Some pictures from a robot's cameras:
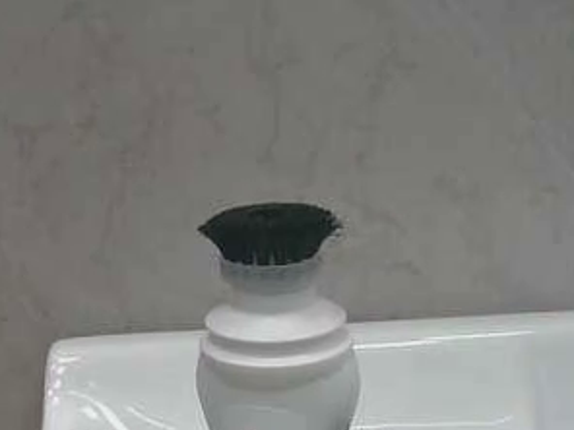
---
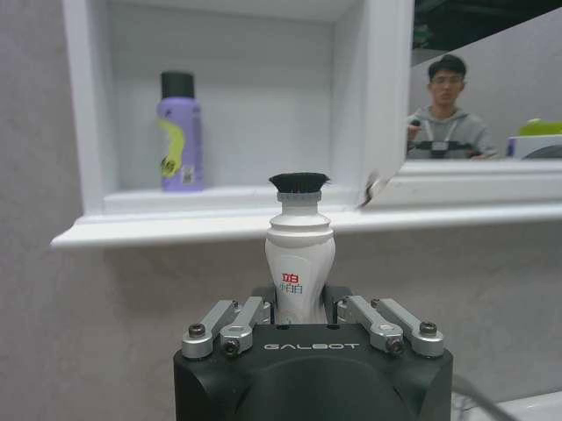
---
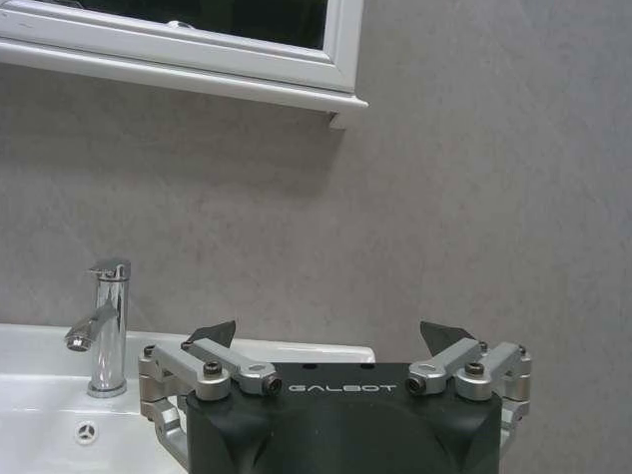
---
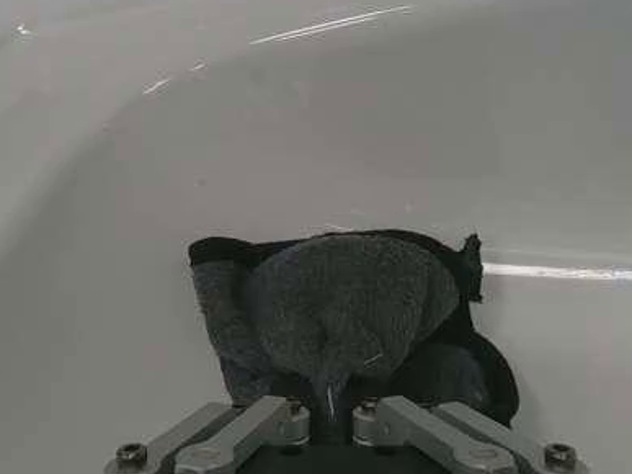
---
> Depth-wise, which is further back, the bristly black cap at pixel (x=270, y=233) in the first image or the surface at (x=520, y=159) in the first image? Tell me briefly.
The surface at (x=520, y=159) in the first image is deeper.
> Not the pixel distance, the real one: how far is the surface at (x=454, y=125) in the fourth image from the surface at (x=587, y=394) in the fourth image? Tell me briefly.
Roughly 4.7 inches in a straight line.
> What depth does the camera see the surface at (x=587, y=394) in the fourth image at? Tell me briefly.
Close to 10.0 inches.
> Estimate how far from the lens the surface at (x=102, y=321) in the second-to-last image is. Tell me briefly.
About 19.1 inches from the camera.
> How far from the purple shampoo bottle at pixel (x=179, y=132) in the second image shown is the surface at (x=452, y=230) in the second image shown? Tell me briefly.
That's roughly 16.9 inches.
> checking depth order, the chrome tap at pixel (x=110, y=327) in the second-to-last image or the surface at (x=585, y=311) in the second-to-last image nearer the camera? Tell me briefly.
Going with the chrome tap at pixel (x=110, y=327) in the second-to-last image.
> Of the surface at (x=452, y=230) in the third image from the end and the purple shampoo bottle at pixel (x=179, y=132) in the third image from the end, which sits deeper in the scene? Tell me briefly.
The surface at (x=452, y=230) in the third image from the end, it's more distant.
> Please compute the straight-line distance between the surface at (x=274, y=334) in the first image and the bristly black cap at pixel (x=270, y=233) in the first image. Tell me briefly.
Best guess: 1.0 inches.
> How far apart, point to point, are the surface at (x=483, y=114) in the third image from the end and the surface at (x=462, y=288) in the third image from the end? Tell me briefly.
approx 11.1 inches
